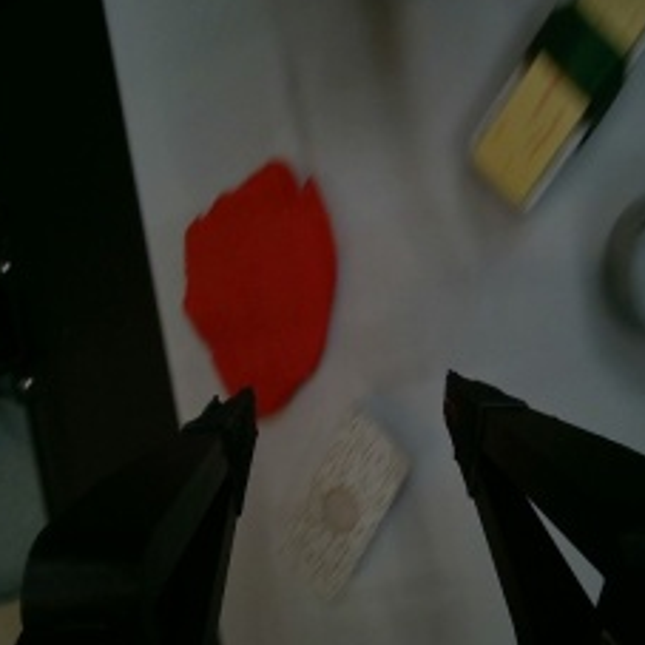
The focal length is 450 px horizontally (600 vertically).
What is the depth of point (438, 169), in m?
0.243
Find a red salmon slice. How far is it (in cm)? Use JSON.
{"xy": [259, 277], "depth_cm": 25.0}
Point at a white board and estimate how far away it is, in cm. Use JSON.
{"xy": [419, 157], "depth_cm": 24.4}
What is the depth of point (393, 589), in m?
0.239
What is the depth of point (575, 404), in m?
0.231
